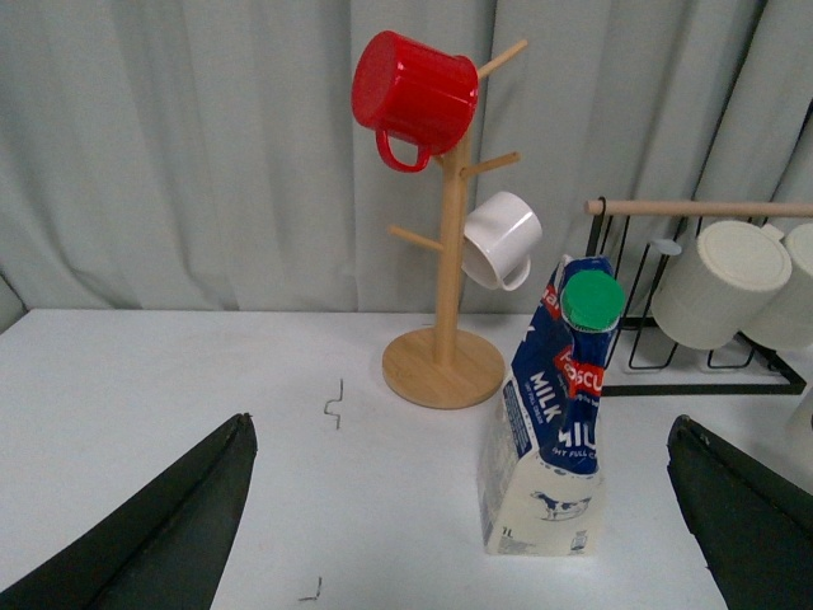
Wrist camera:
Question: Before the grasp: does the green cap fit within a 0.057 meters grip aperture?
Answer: Yep.

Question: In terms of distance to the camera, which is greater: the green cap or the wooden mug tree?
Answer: The wooden mug tree.

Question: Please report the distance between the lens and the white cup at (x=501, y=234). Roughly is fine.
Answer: 0.45 meters.

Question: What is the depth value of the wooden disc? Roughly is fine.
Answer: 0.49 meters.

